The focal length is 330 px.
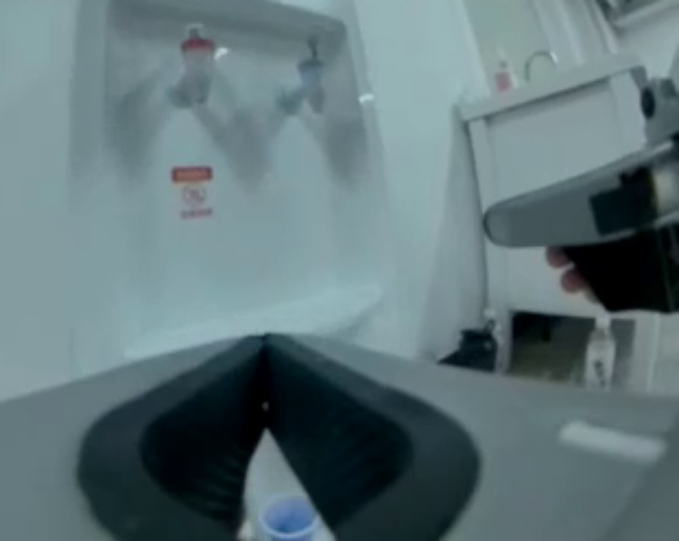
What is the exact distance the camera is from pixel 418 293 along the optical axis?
0.818 meters

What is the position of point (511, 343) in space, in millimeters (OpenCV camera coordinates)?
(563, 253, 1110)

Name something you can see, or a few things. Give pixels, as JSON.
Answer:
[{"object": "water dispenser", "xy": [228, 35]}]

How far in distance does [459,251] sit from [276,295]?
2.393 feet

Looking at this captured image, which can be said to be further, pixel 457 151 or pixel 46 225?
pixel 457 151

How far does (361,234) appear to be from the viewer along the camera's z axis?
33.7cm

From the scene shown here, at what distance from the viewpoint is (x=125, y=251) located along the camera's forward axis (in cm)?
20.4

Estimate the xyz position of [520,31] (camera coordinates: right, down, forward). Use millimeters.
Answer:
(1160, -1284, 1577)

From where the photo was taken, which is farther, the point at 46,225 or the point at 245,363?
the point at 46,225

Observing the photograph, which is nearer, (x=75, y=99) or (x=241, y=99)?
(x=75, y=99)

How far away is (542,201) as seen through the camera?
157 mm

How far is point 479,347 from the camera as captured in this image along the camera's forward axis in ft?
2.544

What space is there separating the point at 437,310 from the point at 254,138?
0.718 meters

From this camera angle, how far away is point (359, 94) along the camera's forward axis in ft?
1.034

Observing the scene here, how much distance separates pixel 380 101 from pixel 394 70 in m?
0.120

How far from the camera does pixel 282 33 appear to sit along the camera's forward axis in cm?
27.2

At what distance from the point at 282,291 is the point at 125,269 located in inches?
5.44

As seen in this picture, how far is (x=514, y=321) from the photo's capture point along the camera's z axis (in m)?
1.124
